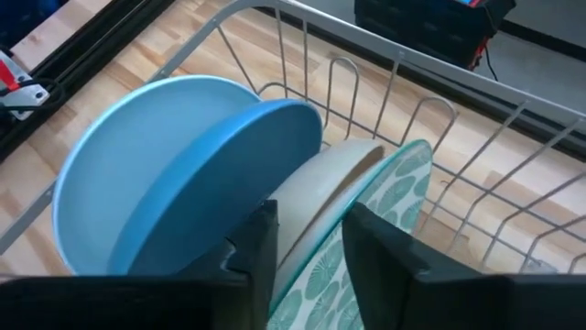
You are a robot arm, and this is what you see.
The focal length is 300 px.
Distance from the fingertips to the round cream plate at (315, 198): 1.2 centimetres.
